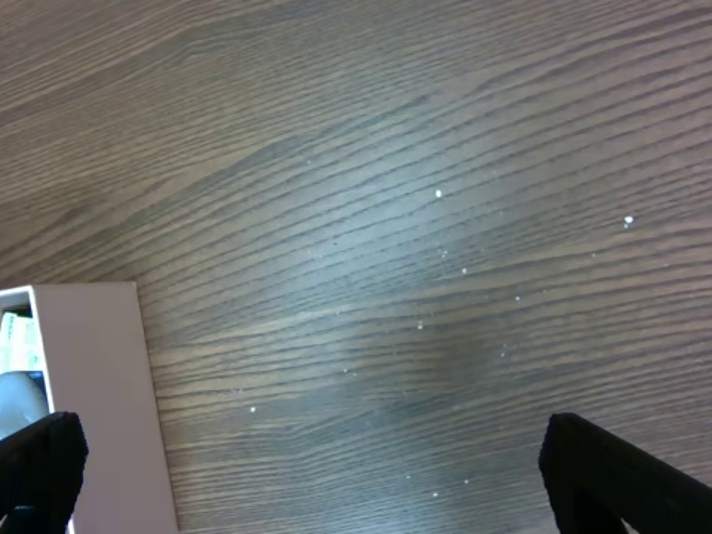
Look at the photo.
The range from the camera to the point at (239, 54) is 33.4 centimeters.
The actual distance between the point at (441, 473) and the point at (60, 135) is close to 36.7 centimeters.
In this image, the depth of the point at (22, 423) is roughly 23.2 centimeters.
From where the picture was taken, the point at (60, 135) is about 34.6 centimeters away.
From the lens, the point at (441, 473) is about 31.7 centimeters away.
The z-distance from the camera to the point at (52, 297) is 25.0 centimeters.
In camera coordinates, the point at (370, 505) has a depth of 32.1 centimeters.
